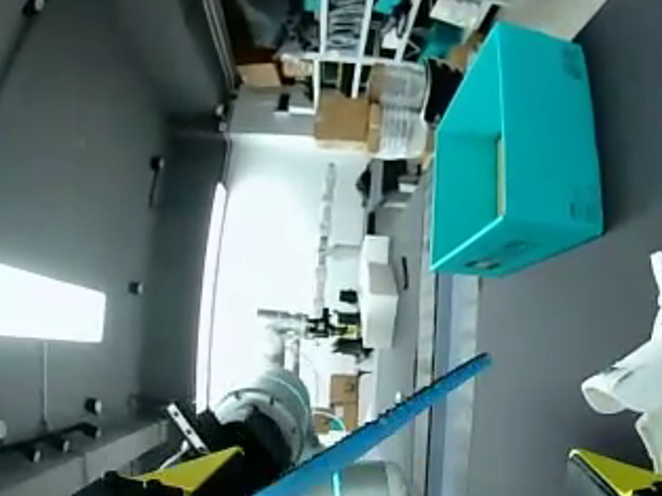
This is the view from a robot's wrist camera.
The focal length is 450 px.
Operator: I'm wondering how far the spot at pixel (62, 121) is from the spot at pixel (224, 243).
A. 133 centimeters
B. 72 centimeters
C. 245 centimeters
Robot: C.
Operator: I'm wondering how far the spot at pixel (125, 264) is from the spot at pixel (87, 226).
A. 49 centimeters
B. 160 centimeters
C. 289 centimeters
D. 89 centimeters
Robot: D.
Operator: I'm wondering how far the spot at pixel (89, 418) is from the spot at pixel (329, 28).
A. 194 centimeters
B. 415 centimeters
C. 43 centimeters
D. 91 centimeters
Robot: B.
